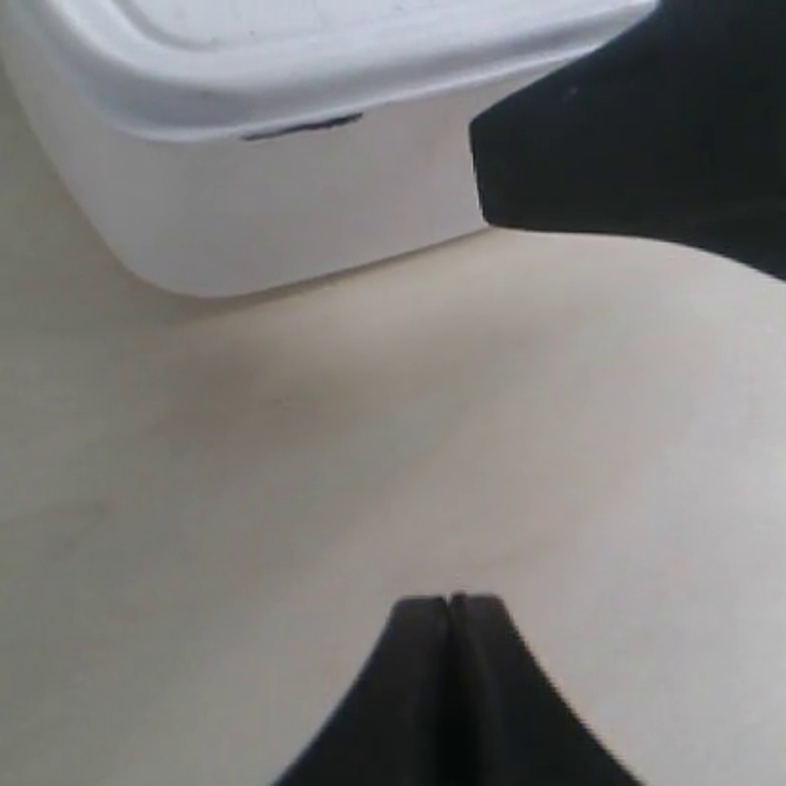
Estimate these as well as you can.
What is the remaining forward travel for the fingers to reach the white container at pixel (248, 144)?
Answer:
63 mm more.
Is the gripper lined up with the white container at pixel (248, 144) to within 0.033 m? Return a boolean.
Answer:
false
